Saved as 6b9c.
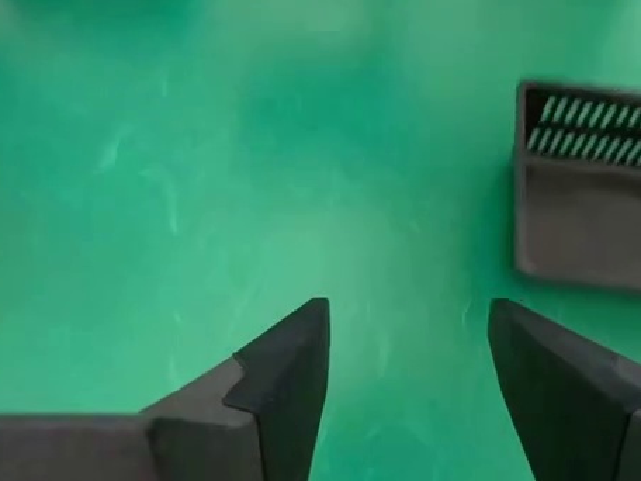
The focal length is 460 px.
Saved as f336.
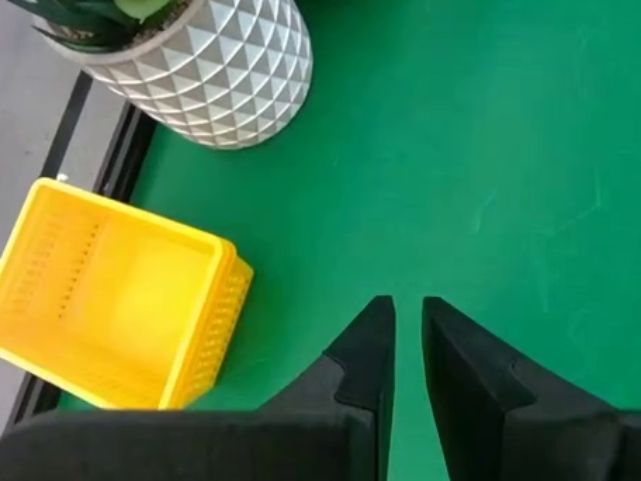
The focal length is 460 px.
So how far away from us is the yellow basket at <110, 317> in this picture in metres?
~0.352 metres.
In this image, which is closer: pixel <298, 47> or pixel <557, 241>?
Pixel <557, 241>.
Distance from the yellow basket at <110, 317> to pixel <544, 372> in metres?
~0.345 metres.
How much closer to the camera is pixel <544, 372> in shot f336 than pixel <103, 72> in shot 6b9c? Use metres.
0.251 metres.
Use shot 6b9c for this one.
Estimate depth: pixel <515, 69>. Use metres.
~0.307 metres.
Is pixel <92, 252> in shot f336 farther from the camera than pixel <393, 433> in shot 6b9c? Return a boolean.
True
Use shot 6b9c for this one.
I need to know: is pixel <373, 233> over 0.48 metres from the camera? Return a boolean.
False
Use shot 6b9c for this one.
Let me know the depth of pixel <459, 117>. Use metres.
~0.295 metres.
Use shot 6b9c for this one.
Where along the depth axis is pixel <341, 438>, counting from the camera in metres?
~0.228 metres.
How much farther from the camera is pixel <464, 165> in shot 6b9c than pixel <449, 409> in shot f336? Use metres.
0.199 metres.
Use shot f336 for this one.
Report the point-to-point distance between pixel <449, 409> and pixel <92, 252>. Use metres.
~0.337 metres.
